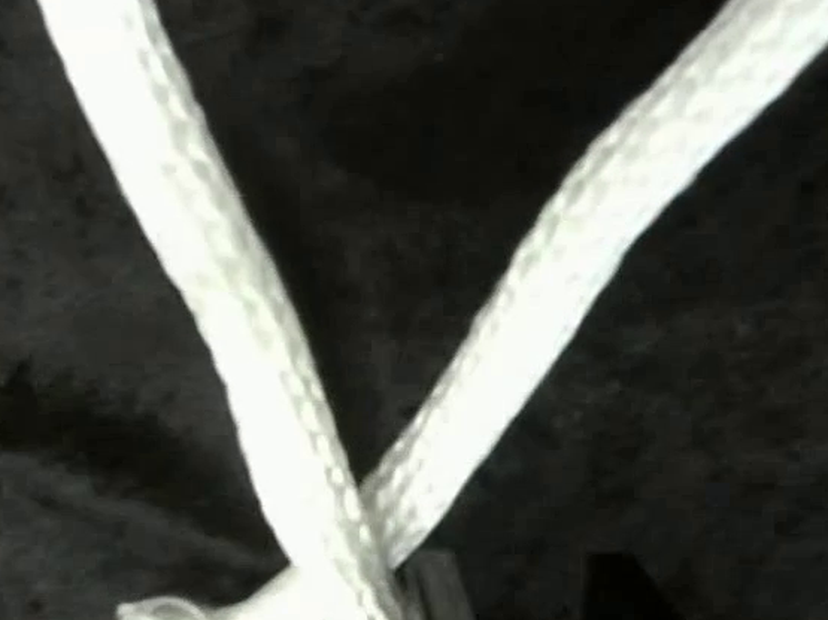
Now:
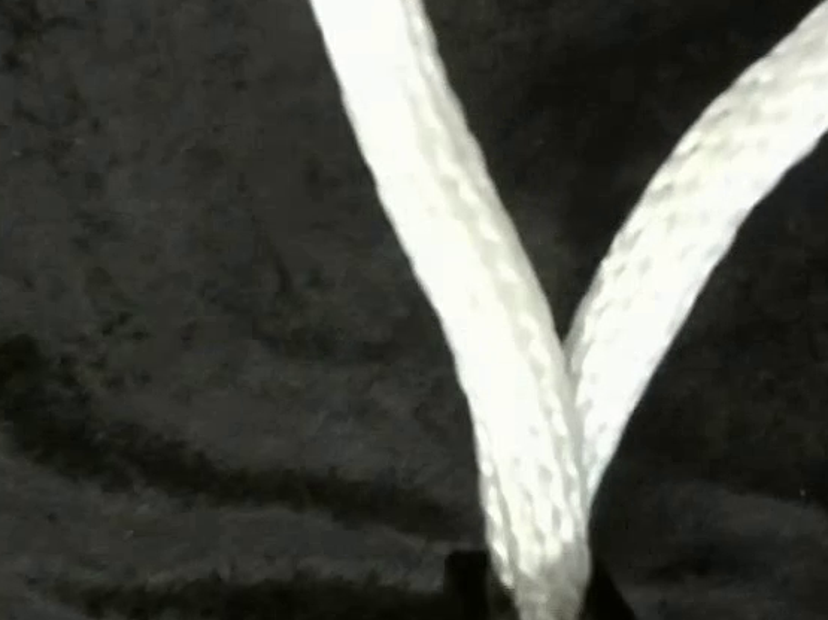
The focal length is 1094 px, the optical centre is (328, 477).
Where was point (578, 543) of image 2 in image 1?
moved
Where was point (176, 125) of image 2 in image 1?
out of view
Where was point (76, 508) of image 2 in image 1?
out of view
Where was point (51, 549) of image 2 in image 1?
out of view
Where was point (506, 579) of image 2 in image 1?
moved
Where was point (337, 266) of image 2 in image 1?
out of view
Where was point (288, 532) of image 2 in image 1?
out of view
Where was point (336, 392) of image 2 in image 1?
out of view
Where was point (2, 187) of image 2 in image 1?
out of view
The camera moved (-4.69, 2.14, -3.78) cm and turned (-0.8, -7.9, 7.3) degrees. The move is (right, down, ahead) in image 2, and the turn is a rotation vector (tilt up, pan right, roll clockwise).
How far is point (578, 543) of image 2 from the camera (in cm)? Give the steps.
Same point in image 1: it moved, so can't triangulate
Depth: about 15.3 cm
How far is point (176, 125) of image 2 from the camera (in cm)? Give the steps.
Same point in image 1: out of view, so can't triangulate
Depth: about 21.5 cm
